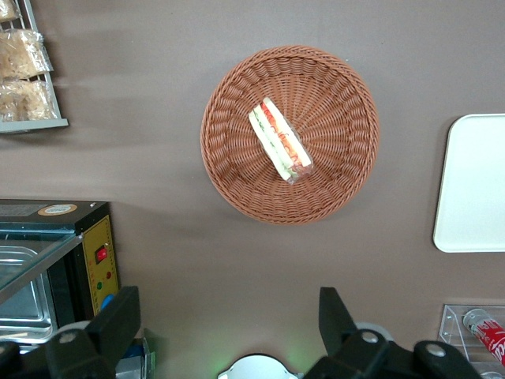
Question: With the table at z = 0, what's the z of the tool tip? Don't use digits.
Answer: Forty-two centimetres.

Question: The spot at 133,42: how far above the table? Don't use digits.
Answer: Zero centimetres.

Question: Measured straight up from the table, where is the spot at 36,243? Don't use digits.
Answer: Fifteen centimetres.

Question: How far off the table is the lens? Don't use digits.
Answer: Fifty-seven centimetres.

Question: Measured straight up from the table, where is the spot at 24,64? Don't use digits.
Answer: Four centimetres.

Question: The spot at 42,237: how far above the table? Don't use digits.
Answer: Fourteen centimetres.

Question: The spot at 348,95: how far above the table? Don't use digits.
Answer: Three centimetres.

